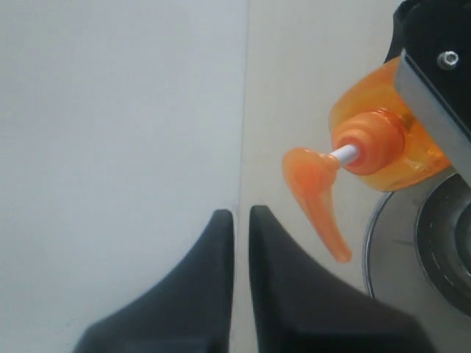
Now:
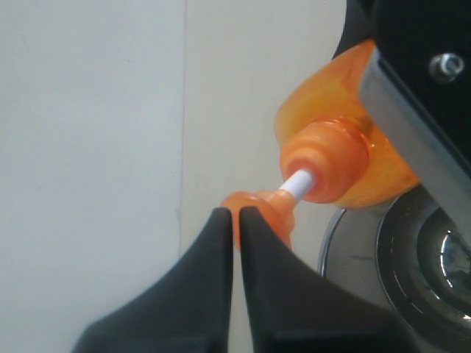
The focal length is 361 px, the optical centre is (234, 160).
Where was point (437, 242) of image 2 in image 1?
out of view
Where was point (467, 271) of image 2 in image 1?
out of view
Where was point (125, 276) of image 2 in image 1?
hidden
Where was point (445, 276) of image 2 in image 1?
out of view
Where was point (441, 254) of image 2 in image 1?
out of view
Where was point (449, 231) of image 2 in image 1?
out of view
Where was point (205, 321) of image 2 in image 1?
on the gripper
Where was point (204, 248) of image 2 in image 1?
on the gripper
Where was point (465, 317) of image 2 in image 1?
out of view
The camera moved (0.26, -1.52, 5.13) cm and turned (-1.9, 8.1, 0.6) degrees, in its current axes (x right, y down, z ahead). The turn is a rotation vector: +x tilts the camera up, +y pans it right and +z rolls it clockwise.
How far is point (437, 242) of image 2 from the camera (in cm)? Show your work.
In image 1: out of view, so can't triangulate
Depth by eye: about 24.8 cm
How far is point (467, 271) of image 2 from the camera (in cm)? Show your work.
In image 1: out of view, so can't triangulate
Depth by eye: about 23.6 cm
